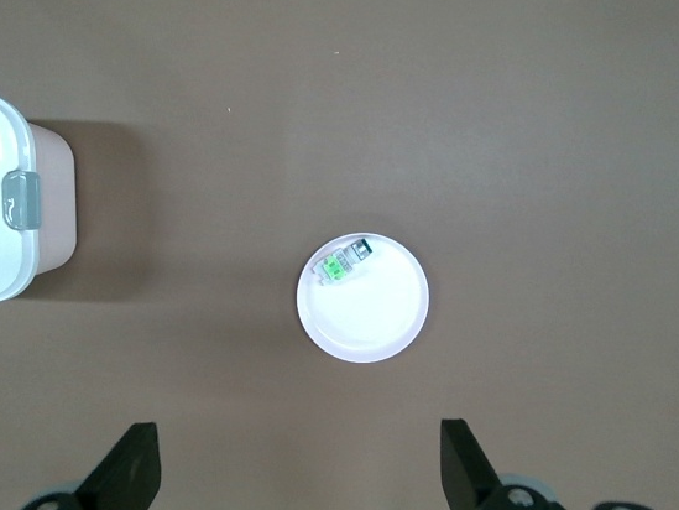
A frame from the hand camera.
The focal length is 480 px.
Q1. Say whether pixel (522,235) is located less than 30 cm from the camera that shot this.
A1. No

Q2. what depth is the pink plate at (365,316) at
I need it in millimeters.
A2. Around 685 mm.

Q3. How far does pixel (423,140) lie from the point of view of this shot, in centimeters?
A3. The depth is 66.1 cm.

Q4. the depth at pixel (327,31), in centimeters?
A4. Approximately 64.6 cm.

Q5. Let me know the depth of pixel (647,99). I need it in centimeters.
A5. 64.9 cm or so.

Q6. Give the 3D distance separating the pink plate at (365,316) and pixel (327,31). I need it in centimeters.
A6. approx 39.5 cm

